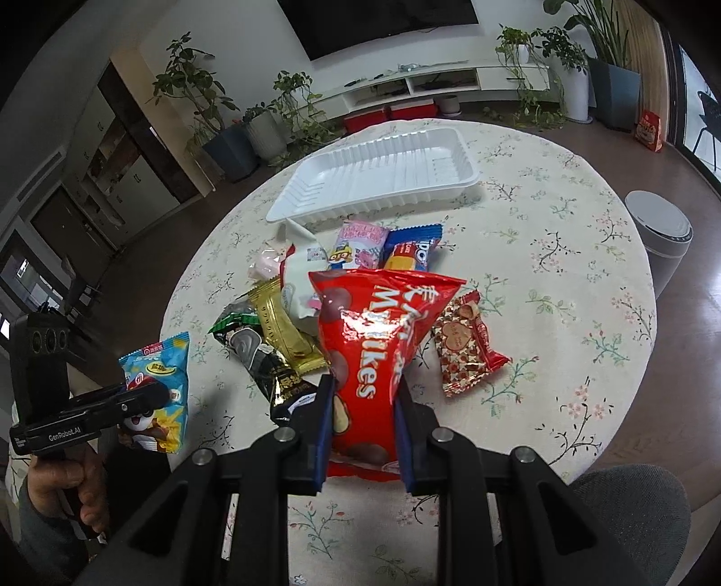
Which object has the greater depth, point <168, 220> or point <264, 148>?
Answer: point <168, 220>
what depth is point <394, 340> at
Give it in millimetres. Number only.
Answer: 101
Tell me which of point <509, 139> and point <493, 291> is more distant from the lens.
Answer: point <509, 139>
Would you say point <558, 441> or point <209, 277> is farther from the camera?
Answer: point <209, 277>
